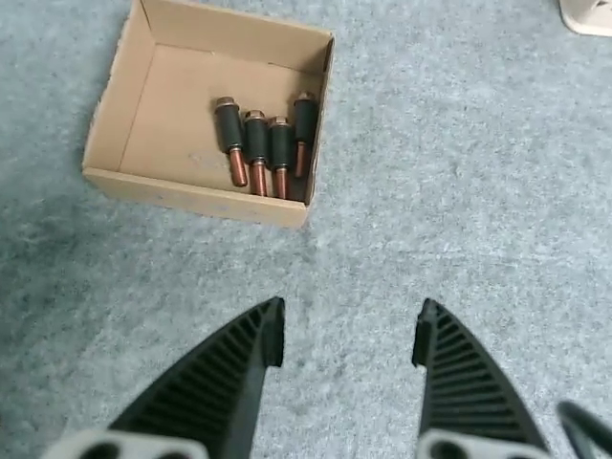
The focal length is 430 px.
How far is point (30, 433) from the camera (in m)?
0.283
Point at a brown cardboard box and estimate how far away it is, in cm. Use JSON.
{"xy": [185, 54], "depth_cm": 37.6}
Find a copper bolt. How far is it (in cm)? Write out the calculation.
Location: (236, 164)
Opposite edges: (233, 148), (241, 186)
Apparent span = sqrt((241 - 233)**2 + (186 - 148)**2) = 39 px
Real span ~ 3.1 cm
Depth = focal length * real span / apparent span = 430 * 3.1 / 39 = 34.2 cm
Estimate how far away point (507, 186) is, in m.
0.375
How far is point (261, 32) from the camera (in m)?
0.347
